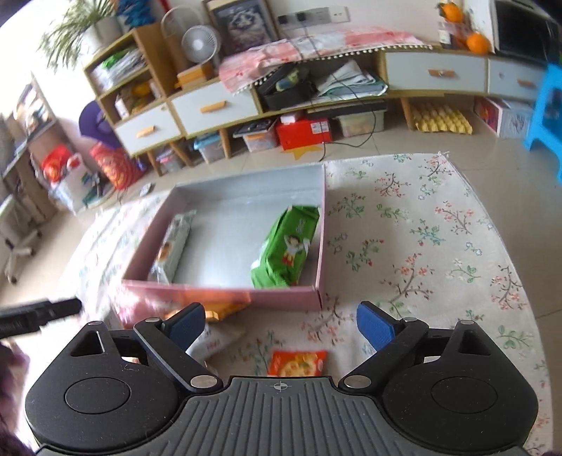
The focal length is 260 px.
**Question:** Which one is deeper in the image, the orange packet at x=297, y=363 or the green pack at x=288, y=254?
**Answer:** The green pack

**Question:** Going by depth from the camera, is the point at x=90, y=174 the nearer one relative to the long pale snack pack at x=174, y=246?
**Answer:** No

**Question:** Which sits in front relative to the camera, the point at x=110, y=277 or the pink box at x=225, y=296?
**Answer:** The pink box at x=225, y=296

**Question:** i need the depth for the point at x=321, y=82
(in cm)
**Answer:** About 93.1 centimetres

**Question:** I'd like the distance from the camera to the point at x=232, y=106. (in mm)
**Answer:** About 999 millimetres

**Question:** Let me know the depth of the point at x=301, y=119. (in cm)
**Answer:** About 103.7 centimetres

